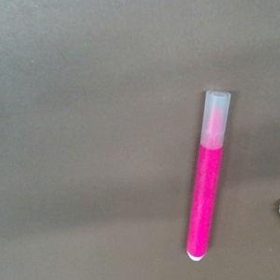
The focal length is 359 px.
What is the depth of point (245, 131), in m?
0.241
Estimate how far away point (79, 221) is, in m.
0.289
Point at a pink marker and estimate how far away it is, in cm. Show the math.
Position in the image: (204, 176)
Edges: (195, 174), (218, 177)
Apparent size = √((218 − 195)² + (177 − 174)²) = 23 px
Physical size ≈ 1.6 cm
Depth = focal length × physical size ÷ apparent size = 359 × 1.6 ÷ 23 = 25.0 cm
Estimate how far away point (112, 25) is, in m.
0.216
